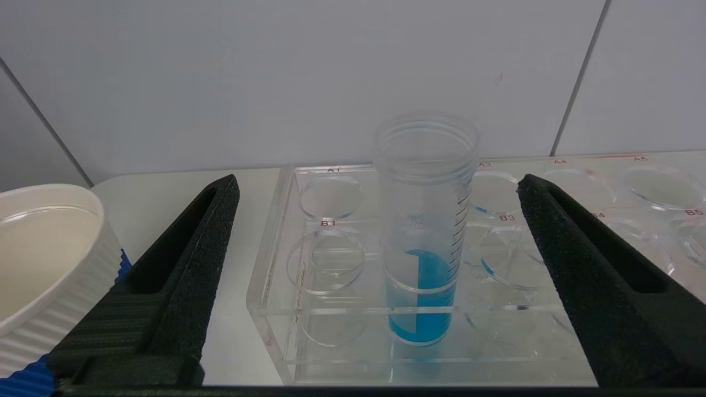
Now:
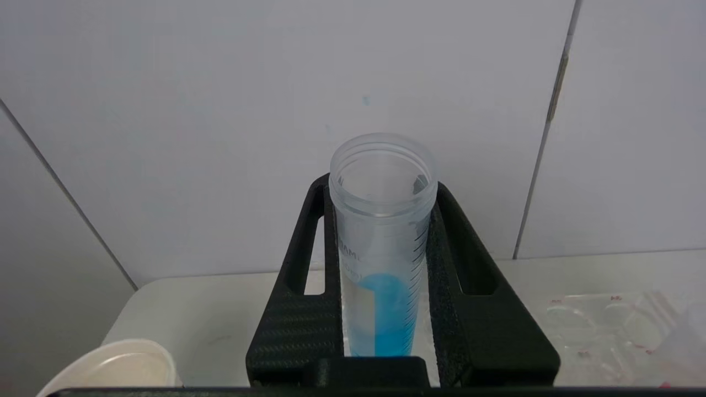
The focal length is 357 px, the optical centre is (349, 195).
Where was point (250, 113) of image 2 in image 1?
out of view
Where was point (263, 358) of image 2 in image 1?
on the gripper
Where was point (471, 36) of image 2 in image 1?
out of view
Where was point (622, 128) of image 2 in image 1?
out of view
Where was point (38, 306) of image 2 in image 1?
out of view
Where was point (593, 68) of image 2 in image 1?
out of view
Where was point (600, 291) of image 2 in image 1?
[649, 191]
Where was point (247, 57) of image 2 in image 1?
out of view
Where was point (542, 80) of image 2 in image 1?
out of view
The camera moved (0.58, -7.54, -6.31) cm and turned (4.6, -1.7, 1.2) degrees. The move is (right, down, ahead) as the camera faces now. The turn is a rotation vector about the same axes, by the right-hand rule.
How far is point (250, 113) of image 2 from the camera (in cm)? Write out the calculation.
In image 1: out of view, so can't triangulate
Depth: about 27.0 cm
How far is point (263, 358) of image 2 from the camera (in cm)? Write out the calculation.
In image 1: it moves with the camera, so can't triangulate
Depth: about 6.6 cm
